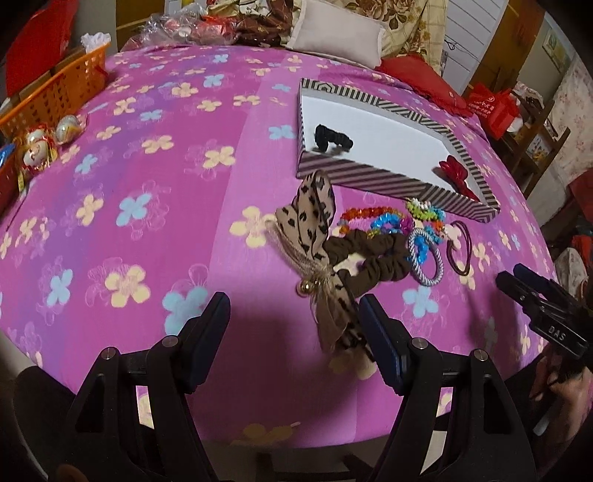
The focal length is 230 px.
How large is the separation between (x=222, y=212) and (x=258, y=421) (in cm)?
17.0

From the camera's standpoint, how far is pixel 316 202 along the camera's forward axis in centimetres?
16.1

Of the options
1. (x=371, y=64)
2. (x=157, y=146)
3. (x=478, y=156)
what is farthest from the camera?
(x=371, y=64)

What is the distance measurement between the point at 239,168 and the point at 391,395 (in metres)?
0.254

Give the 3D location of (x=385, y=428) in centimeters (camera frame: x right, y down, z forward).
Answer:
(7.2, 14.4, 12.3)

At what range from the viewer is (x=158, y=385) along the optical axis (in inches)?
2.00

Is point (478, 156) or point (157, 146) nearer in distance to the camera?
point (157, 146)

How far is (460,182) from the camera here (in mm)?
283

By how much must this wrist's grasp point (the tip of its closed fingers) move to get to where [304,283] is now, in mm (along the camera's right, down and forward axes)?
(8, -6, 34)

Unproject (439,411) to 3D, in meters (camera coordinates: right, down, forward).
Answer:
(0.131, 0.152, 0.131)

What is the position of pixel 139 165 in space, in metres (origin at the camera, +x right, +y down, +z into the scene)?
(-0.174, -0.088, 0.205)

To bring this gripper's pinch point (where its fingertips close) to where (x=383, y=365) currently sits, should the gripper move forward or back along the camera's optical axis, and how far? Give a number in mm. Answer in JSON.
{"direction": "back", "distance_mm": 54}

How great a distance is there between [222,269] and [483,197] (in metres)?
0.408

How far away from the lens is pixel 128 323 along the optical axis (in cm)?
12.9

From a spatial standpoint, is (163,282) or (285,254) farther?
(285,254)

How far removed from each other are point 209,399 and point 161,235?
0.134 metres

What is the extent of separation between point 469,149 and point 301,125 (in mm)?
518

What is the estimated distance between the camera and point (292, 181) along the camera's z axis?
22.8 centimetres

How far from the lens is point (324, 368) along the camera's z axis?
14.4 centimetres

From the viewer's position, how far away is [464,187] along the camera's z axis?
278 mm

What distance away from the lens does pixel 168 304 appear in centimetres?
14.5

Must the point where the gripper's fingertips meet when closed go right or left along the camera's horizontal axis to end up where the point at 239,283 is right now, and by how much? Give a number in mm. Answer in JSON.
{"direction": "left", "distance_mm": 40}

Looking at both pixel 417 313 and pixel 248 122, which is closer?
pixel 417 313

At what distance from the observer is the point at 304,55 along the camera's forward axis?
51.3 cm

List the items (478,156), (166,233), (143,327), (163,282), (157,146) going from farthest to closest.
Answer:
(478,156) > (157,146) > (166,233) > (163,282) > (143,327)

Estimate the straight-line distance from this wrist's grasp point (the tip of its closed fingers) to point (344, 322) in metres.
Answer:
0.043
